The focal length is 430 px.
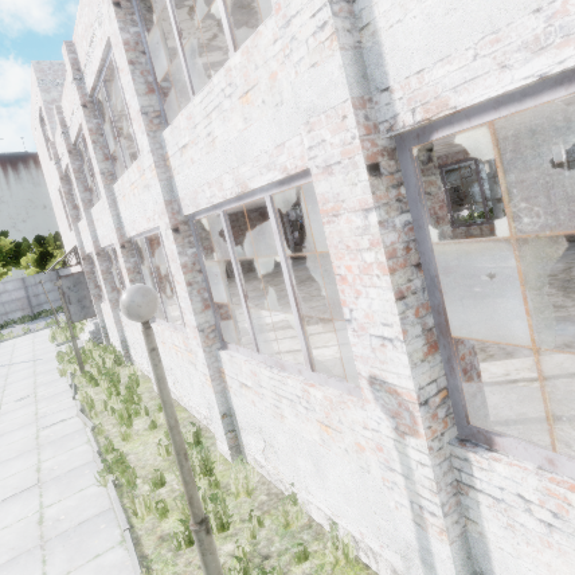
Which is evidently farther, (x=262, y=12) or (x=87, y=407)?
(x=87, y=407)

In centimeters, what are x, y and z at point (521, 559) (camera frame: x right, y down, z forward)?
(151, 174, 300)

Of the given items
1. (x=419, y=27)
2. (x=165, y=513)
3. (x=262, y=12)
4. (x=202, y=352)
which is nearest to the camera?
(x=419, y=27)

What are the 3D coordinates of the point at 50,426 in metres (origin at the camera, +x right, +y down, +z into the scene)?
(-5.93, 3.42, 10.91)

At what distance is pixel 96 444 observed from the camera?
8930mm

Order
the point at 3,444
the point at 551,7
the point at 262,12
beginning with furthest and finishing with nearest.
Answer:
the point at 3,444, the point at 262,12, the point at 551,7

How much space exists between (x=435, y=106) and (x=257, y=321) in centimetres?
924

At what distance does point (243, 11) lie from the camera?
8.18 m

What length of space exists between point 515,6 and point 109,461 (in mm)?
9075

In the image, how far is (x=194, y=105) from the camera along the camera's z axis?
5.14 m

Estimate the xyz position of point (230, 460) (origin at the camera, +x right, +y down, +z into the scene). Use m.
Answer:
(-0.96, 2.81, 7.35)

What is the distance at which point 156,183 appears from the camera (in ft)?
21.7

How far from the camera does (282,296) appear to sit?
14.0m

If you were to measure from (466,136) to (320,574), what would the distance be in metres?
7.69

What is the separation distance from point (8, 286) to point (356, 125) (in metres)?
44.0

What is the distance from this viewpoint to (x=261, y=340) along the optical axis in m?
9.53

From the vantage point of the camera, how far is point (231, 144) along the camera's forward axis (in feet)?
15.2

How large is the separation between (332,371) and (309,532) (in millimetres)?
2226

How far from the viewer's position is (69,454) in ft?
29.8

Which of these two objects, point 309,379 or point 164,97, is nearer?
point 309,379

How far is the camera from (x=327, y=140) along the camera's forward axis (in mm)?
3014

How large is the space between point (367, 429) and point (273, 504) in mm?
2766
